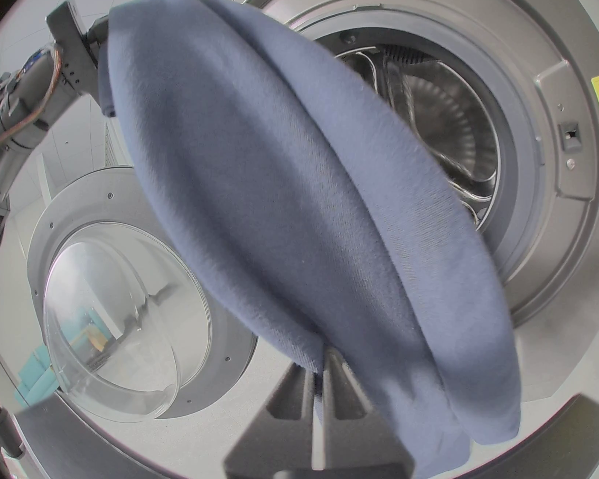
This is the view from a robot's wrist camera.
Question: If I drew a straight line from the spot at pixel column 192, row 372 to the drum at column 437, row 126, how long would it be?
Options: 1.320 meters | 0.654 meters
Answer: 0.654 meters

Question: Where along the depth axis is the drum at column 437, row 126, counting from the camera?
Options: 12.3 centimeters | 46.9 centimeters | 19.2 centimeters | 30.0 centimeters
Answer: 30.0 centimeters

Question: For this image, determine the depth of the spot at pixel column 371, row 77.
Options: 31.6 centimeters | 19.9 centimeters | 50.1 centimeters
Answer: 31.6 centimeters

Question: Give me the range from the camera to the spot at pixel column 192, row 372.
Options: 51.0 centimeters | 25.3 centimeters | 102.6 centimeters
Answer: 25.3 centimeters

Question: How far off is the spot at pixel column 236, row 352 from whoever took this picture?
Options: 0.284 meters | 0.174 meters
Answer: 0.284 meters

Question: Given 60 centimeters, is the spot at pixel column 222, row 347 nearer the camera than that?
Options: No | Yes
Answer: Yes

